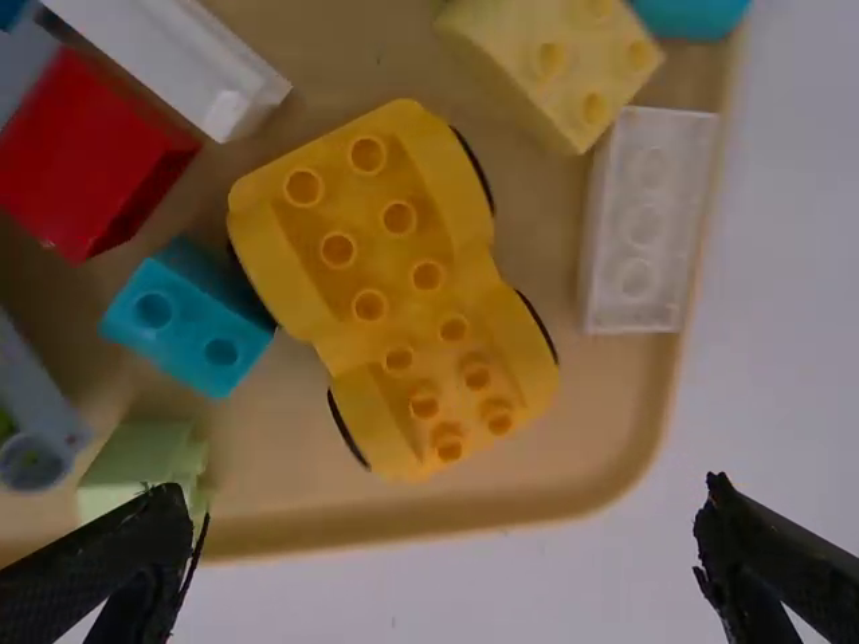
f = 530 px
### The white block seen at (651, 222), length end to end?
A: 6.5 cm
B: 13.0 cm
A

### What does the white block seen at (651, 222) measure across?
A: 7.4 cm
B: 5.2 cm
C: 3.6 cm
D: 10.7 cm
C

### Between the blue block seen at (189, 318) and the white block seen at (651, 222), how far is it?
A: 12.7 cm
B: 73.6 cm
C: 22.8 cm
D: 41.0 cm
A

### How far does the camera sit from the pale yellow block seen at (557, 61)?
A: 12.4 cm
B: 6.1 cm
A

